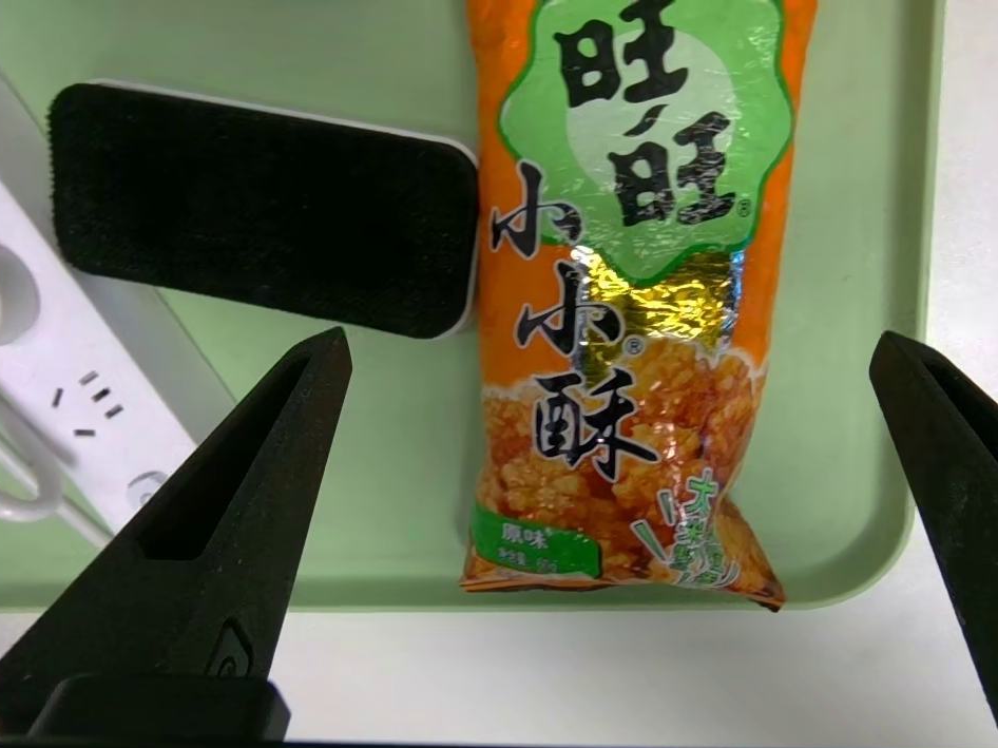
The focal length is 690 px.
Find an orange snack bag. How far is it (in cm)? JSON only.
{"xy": [639, 91], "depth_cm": 15.9}
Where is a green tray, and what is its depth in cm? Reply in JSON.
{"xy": [254, 51], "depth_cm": 20.9}
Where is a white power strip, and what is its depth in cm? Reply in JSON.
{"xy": [104, 376], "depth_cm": 21.3}
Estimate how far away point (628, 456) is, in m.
0.176
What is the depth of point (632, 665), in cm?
25.8
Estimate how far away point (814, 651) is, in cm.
24.7
